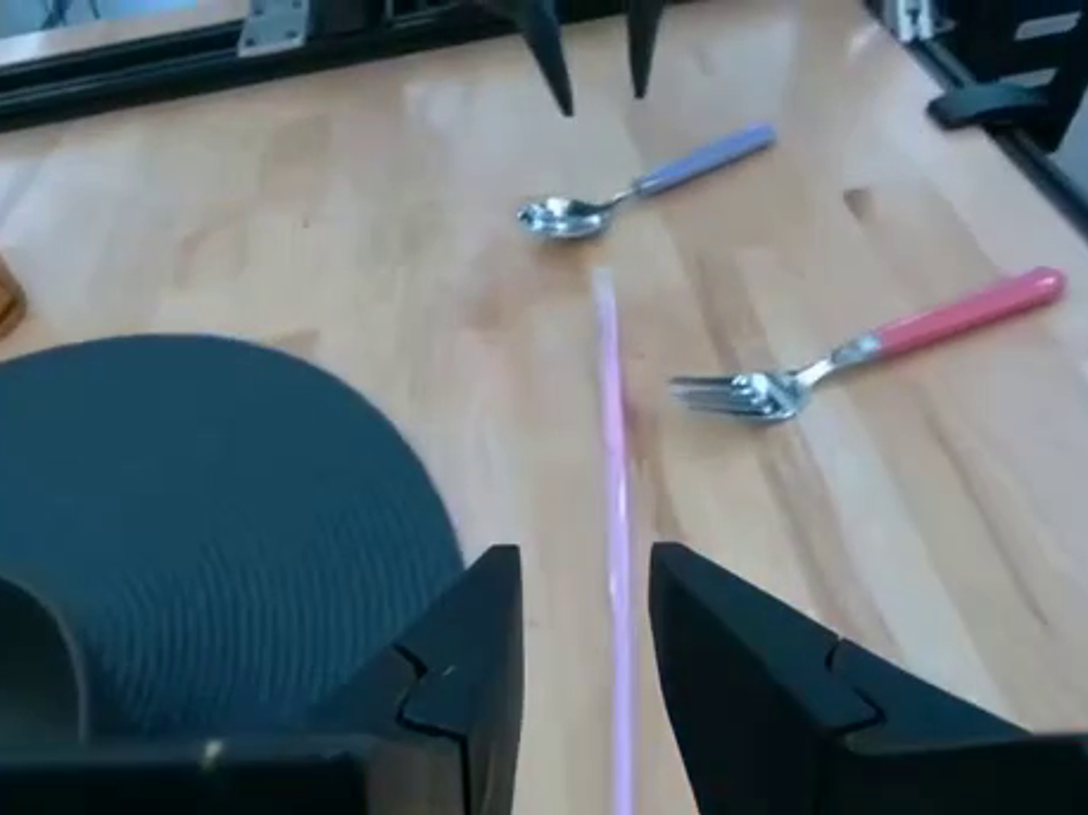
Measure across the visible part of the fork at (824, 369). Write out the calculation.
Physical size: about 17.3 cm
Opposite edges: (695, 409), (1054, 300)
Apparent size = sqrt((1054 - 695)^2 + (409 - 300)^2) = 375 px
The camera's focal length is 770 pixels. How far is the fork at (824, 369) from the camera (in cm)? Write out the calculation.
Distance = focal length * physical size / apparent size = 770 * 17.3 / 375 = 35.5 cm
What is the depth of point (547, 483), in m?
0.32
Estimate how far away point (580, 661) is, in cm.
27.1
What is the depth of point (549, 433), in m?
0.33
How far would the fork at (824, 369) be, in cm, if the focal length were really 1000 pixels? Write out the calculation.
Distance = focal length * physical size / apparent size = 1000 * 17.3 / 375 = 46.1 cm
